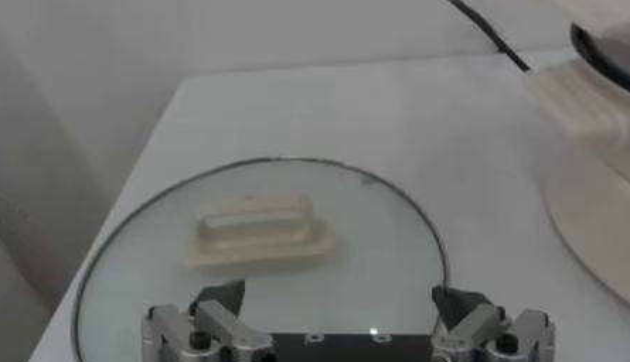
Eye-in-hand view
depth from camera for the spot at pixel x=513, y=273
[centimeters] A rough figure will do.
35 centimeters.
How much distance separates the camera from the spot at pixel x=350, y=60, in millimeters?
The spot at pixel x=350, y=60 sits about 647 millimeters away.
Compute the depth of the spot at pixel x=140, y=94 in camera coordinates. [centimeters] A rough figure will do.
Maybe 67 centimeters.
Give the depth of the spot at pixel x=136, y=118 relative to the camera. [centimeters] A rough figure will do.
Its depth is about 69 centimeters.
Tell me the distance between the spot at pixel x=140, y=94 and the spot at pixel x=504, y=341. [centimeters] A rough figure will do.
Close to 63 centimeters.
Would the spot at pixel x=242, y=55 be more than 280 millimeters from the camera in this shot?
yes
